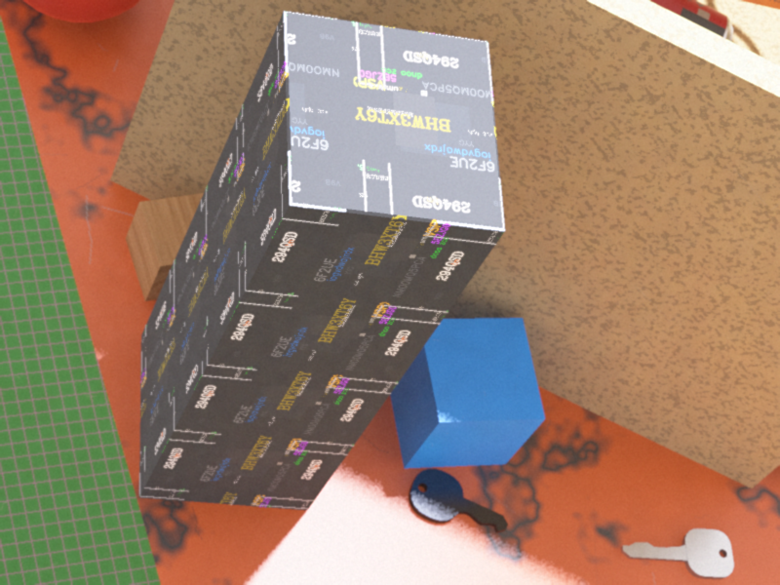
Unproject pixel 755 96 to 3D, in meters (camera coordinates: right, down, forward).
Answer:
(0.121, -0.065, 0.659)

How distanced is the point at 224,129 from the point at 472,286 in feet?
0.39

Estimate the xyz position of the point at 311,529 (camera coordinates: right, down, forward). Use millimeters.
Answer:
(-31, 92, 774)

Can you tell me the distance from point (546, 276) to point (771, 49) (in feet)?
0.84

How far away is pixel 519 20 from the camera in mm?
667

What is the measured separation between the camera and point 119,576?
152.0cm

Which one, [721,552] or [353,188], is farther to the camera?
[721,552]

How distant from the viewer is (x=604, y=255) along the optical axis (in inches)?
29.64

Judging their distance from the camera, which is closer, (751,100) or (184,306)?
(751,100)

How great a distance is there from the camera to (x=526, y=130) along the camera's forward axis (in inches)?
27.96

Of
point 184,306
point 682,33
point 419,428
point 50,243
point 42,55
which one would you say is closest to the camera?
point 682,33

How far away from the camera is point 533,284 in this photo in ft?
2.56

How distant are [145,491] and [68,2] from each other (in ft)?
0.68

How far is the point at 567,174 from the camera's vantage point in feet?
2.37

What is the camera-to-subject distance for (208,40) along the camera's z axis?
0.73m

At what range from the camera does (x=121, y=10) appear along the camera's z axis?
0.83 meters

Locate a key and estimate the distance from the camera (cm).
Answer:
(448,500), 79.4 cm

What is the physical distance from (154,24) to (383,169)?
0.30 metres
